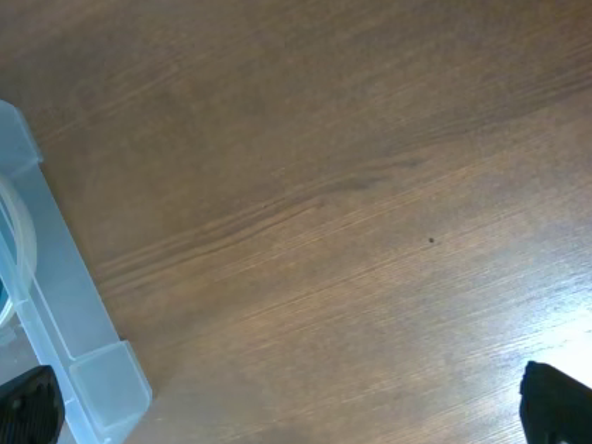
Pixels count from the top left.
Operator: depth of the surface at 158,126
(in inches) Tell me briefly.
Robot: Approximately 17.7 in.
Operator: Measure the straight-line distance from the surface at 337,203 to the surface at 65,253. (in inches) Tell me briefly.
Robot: About 10.6 in, straight-line.
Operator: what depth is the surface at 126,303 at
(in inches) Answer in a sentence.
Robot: The depth is 18.0 in.
